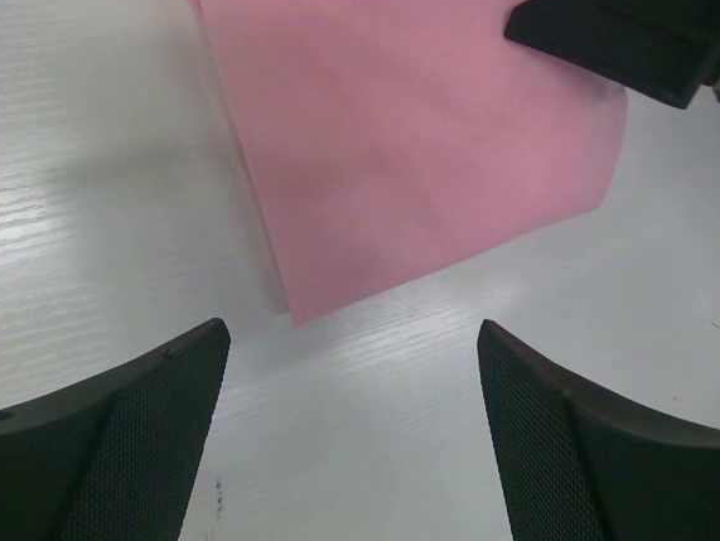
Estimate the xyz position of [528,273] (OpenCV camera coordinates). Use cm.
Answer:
(10.6, 0.2, 30.9)

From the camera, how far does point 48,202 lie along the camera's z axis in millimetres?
196

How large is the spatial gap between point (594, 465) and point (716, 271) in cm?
41.7

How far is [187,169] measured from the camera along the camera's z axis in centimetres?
21.5

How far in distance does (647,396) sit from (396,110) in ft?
1.047

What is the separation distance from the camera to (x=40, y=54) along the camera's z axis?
0.186 m

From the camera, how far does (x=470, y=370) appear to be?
0.305m

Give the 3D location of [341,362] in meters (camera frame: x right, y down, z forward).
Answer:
(-0.010, 0.049, 0.265)

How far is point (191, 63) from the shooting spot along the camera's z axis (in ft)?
0.680

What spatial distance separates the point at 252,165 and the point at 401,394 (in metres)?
0.153

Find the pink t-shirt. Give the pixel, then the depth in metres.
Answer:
(407, 130), 0.239 metres

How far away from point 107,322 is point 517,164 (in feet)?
0.706

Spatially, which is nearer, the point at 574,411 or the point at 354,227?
the point at 574,411

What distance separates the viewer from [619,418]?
0.252 feet

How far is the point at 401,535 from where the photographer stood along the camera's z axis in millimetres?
310

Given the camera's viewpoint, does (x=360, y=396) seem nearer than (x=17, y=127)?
No

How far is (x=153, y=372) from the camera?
102mm

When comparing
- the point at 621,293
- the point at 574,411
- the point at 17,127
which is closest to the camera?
the point at 574,411
